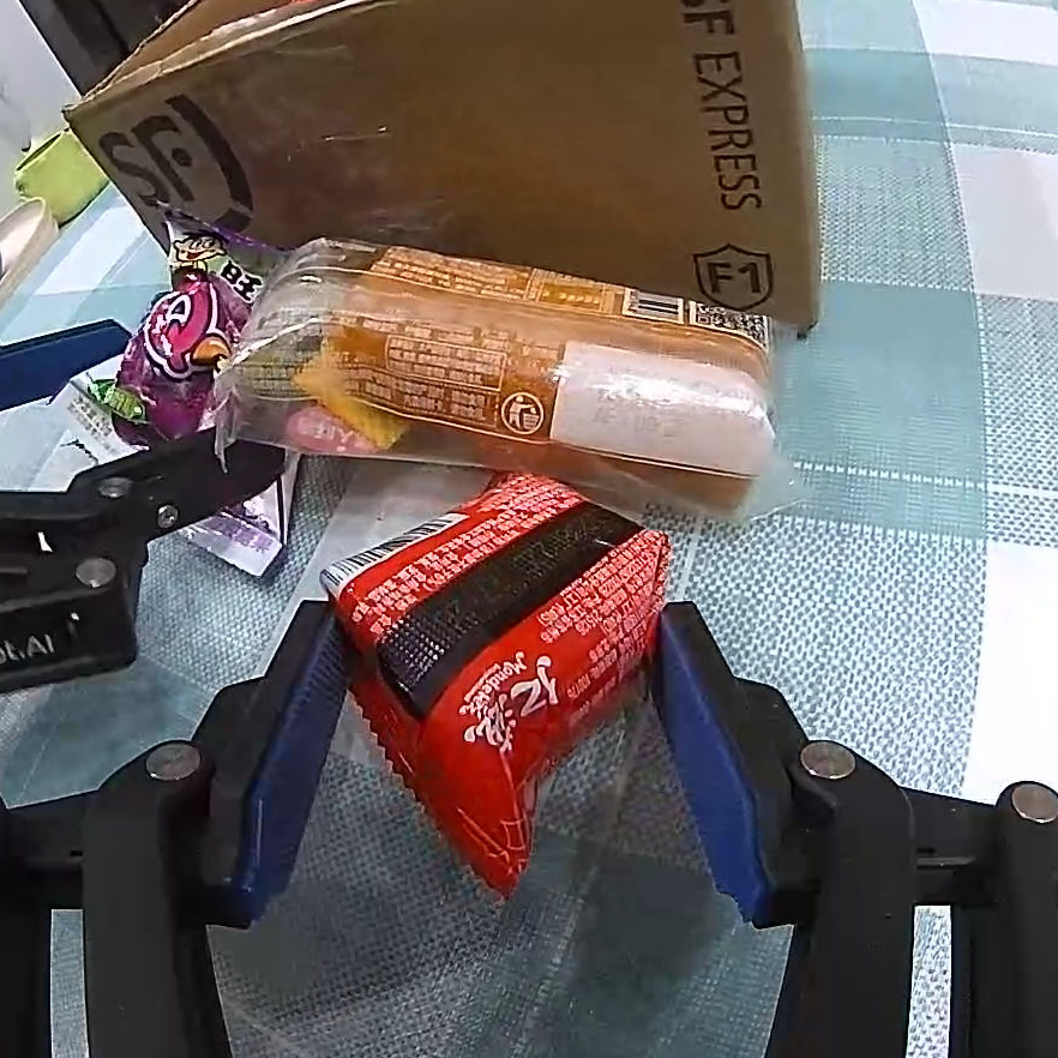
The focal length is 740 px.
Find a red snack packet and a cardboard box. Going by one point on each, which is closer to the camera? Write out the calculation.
Red snack packet: pixel (499, 624), depth: about 10.7 cm
Cardboard box: pixel (579, 104), depth: about 13.6 cm
Comparison: 10.7 < 13.6
Closer: red snack packet
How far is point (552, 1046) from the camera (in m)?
0.094
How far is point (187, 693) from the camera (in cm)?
16.2
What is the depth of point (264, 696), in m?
0.091
